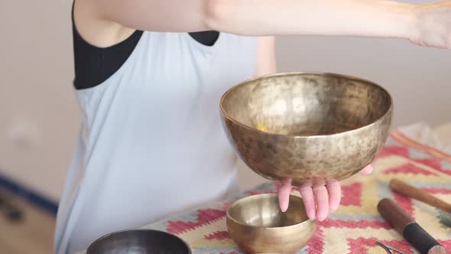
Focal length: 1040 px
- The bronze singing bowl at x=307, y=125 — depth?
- 151.4 centimetres
